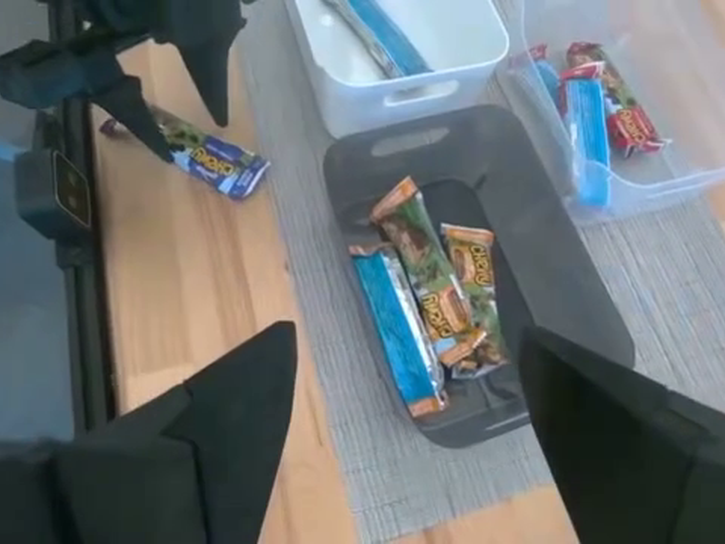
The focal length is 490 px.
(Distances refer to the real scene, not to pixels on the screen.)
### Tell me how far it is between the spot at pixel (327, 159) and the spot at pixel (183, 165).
The spot at pixel (183, 165) lies at a distance from the spot at pixel (327, 159) of about 0.118 meters.

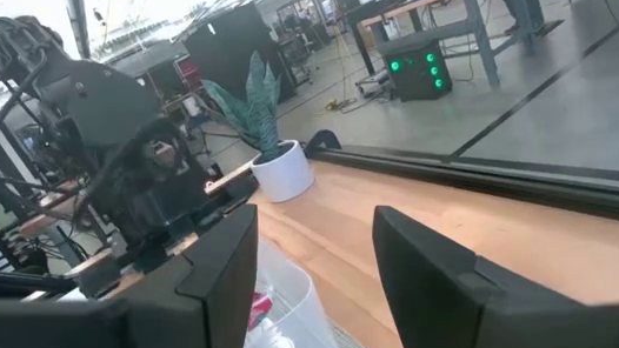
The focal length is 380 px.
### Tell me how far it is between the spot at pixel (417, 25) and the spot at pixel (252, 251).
The spot at pixel (252, 251) lies at a distance from the spot at pixel (417, 25) of about 4.091 meters.

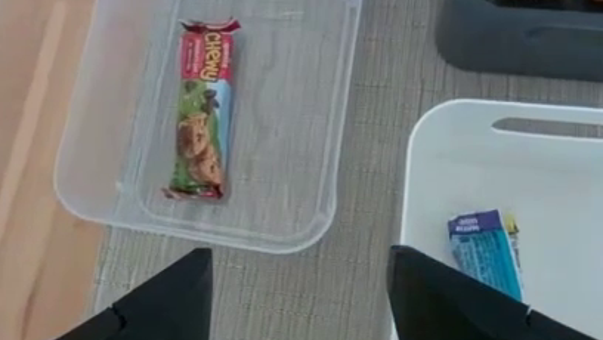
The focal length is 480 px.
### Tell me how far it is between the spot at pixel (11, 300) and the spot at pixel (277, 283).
The spot at pixel (277, 283) lies at a distance from the spot at pixel (11, 300) of about 0.177 meters.

